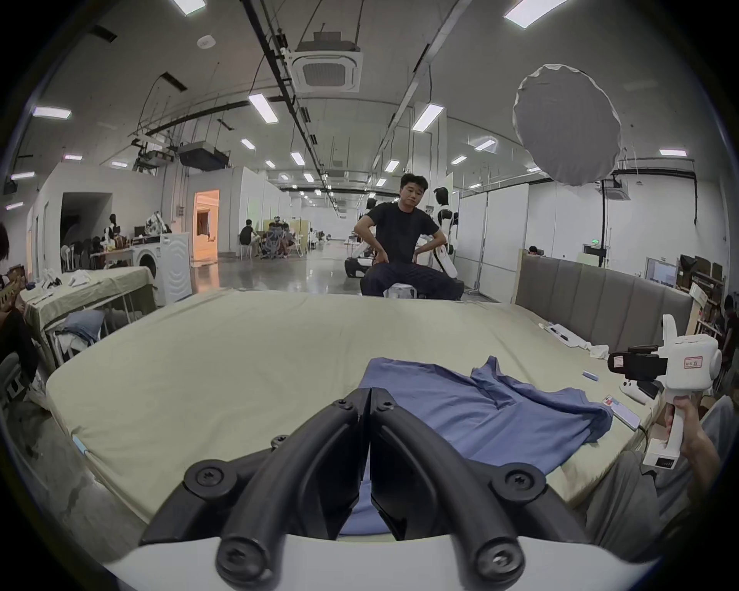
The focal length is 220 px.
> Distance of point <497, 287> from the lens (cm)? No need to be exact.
The camera is 300 cm from point <497, 287>.
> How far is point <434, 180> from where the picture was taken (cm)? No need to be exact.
The camera is 561 cm from point <434, 180>.
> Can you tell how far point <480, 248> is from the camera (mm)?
About 3478 mm from the camera.
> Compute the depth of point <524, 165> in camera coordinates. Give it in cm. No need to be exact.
Around 588 cm.
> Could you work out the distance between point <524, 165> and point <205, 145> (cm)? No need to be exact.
It's about 1062 cm.
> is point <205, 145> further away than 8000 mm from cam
No.
